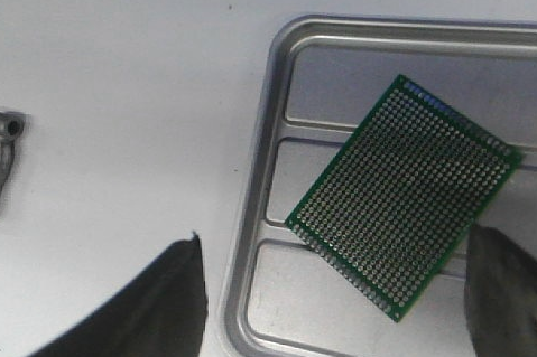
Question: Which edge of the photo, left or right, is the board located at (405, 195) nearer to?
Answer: right

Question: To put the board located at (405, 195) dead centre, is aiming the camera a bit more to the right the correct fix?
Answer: yes

